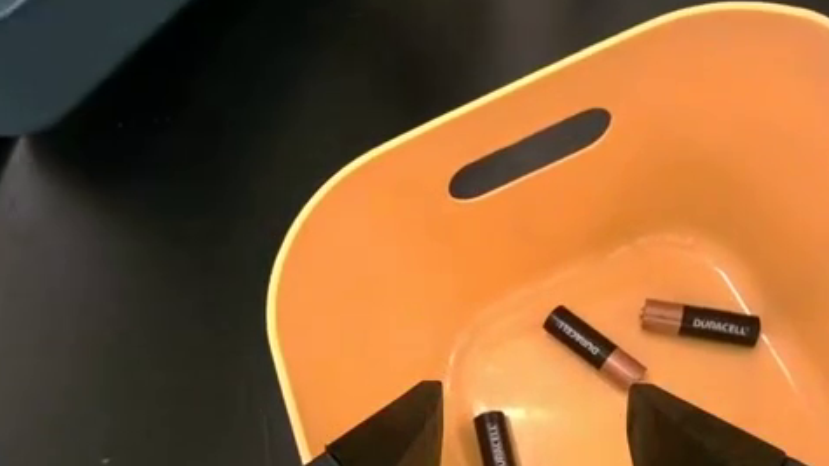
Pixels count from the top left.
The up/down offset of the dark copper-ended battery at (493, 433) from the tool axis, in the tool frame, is 81 millimetres down.
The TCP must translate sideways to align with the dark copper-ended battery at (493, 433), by 7 millimetres to the left.
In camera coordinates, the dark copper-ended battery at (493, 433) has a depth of 253 millimetres.
